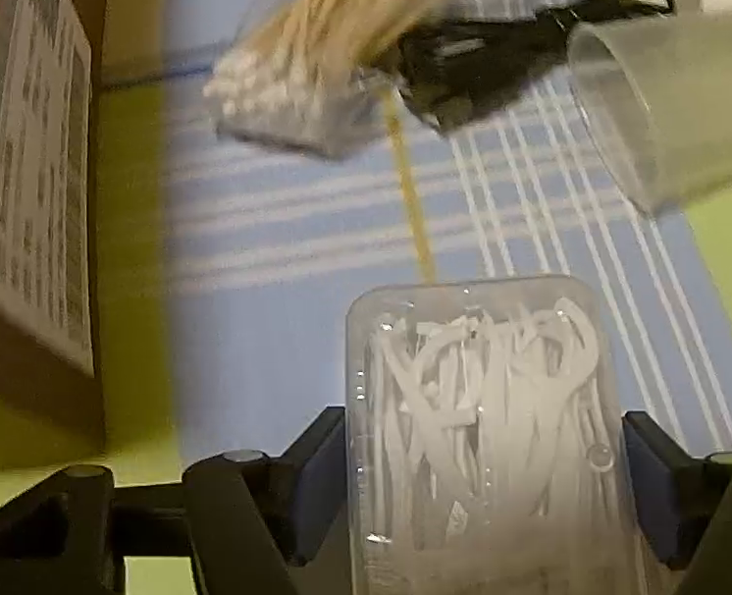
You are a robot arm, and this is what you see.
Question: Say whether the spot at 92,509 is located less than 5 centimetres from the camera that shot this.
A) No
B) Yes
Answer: A

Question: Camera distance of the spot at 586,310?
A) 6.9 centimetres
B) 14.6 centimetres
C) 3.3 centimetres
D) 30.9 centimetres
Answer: B

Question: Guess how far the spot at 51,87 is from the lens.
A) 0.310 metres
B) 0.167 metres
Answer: B

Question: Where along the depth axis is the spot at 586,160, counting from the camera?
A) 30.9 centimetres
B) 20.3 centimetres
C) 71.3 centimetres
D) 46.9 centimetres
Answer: B

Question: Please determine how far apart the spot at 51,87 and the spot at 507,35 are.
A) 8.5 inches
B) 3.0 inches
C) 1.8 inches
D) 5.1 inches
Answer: D

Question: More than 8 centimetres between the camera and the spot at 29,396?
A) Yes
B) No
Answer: A

